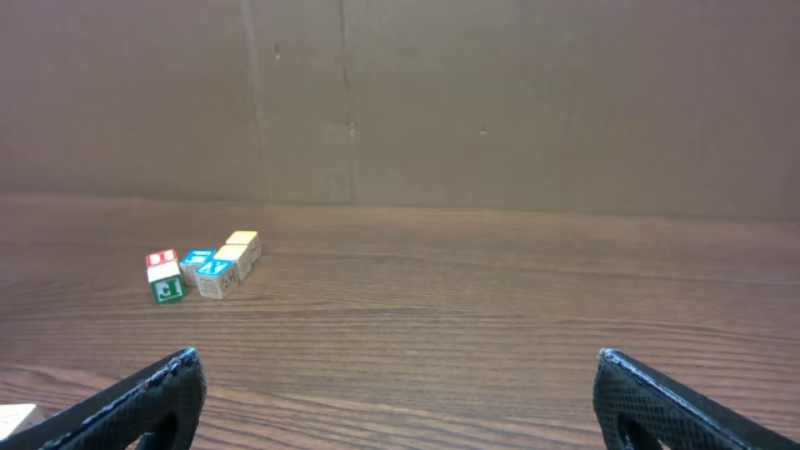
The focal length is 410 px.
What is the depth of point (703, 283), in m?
0.44
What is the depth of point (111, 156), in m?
0.69
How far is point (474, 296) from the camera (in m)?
0.43
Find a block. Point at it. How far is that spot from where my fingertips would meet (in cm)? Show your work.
Where the fingertips would meet: pixel (395, 372), depth ≈ 9.5 cm
Block: pixel (215, 275), depth ≈ 42.0 cm
Forward = object depth − fingertip depth = 42.0 − 9.5 = 32.5 cm
Right of the fingertips ≈ -18.8 cm
Down from the fingertips ≈ 1.9 cm
Straight-line distance = √(forward² + right² + down²) = √(32.5² + (-18.8)² + 1.9²) = 37.6 cm
